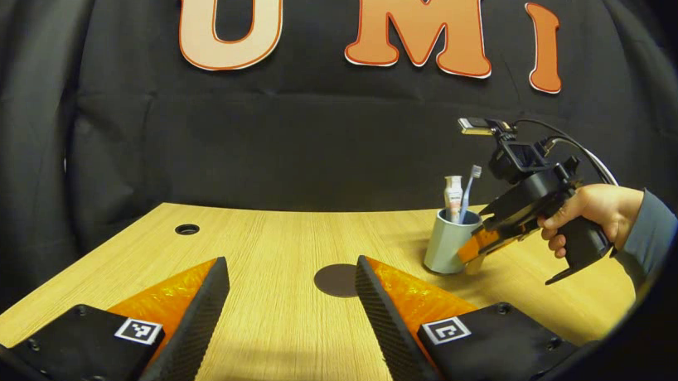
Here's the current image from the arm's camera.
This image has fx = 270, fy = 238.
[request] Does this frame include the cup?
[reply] yes
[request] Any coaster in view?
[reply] yes
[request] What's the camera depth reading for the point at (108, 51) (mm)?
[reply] 399 millimetres
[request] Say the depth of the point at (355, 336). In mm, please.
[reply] 316 millimetres
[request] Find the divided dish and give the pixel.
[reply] divided dish not found
